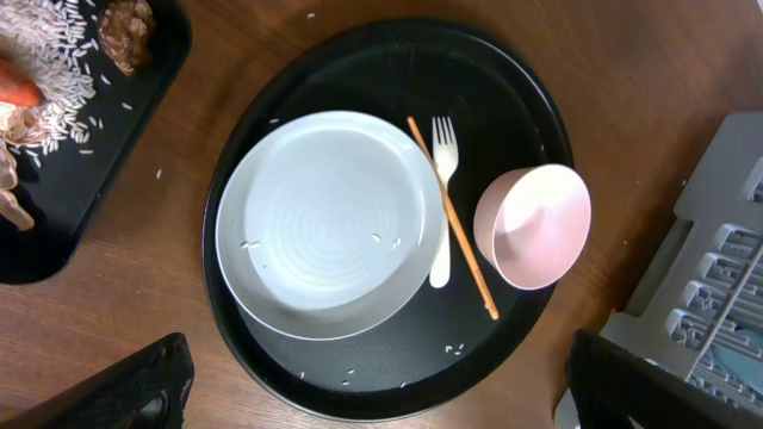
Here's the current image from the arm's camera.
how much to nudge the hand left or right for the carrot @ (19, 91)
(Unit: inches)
Left by 8 in
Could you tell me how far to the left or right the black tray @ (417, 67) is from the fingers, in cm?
Right by 3 cm
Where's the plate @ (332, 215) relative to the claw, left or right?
Left
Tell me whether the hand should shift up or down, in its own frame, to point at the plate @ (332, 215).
Down
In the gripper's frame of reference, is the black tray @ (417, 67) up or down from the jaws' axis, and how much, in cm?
Up by 4 cm
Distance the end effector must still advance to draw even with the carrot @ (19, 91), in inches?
6 in
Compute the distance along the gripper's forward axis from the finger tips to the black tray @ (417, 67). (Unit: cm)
27 cm
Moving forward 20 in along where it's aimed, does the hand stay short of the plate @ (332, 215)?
No
